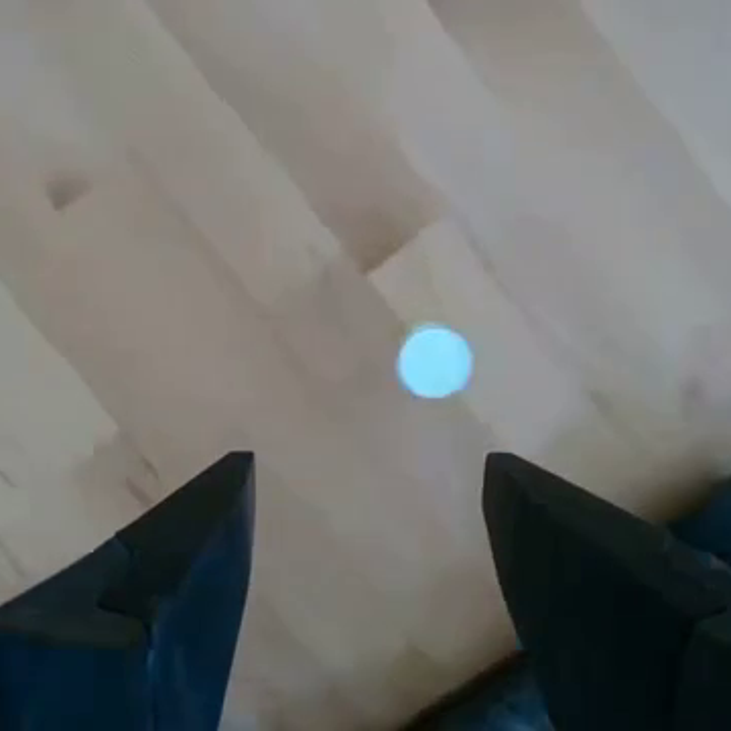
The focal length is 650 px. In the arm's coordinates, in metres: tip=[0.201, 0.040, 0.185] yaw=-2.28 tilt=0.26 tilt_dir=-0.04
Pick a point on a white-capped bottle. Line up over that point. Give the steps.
White-capped bottle: pixel (435, 362)
Going straight down, the gripper lands at: (412, 335)
Gap right in the picture ≈ 0.011 m
Gap up in the picture ≈ -0.013 m
Picture right, in the arm's axes = (cos(yaw), sin(yaw)) = (cos(-2.28), sin(-2.28)) = (-0.651, -0.759)
Picture up, in the arm's axes = (-sin(yaw), cos(yaw)) = (0.759, -0.651)
Move = gap right * picture right + gap up * picture up = 0.011 * (-0.651, -0.759) + (-0.013) * (0.759, -0.651) = (-0.017, 0.000) m
Goal = tip + move = (0.201, 0.040) + (-0.017, 0.000) = (0.184, 0.040) m
Length of the move = sqrt((-0.017)^2 + 0.000^2) = 0.017 m
Lined up already (within 0.02 m)? 0.017 < 0.02, so yes
